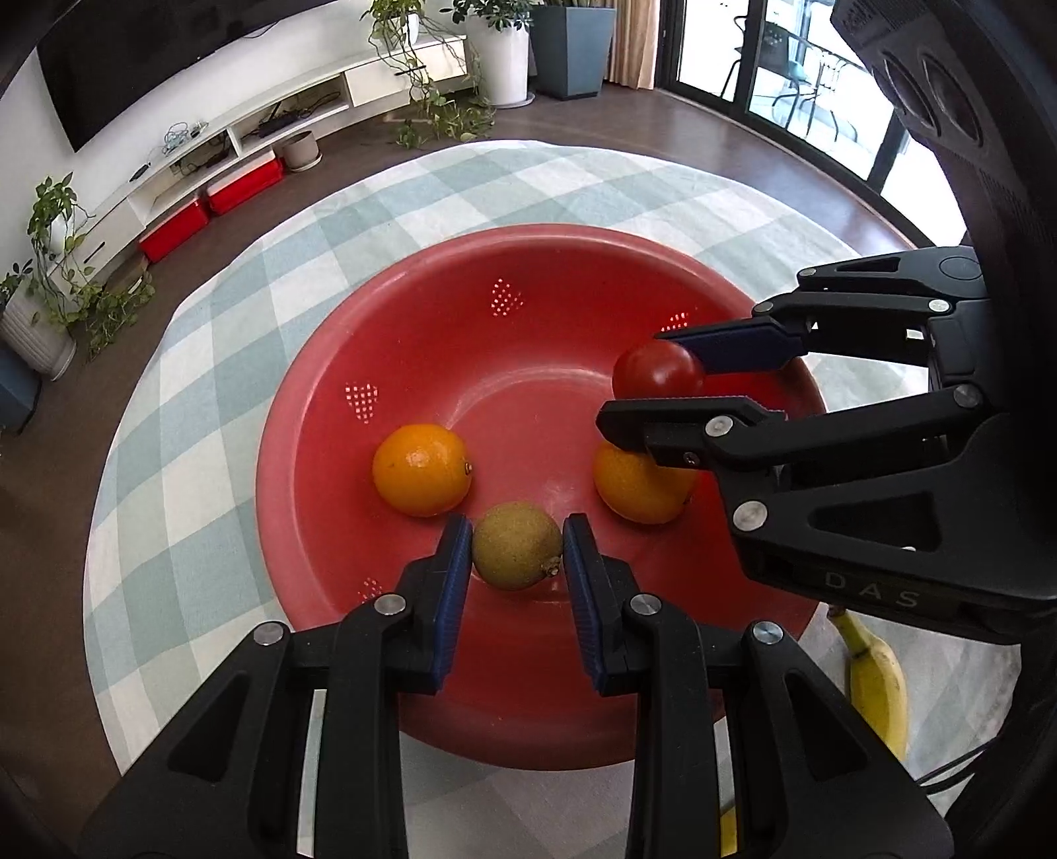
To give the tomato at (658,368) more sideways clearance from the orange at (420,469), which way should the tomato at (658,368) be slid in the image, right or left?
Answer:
Right.
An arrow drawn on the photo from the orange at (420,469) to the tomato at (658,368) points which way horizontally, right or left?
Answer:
Right.
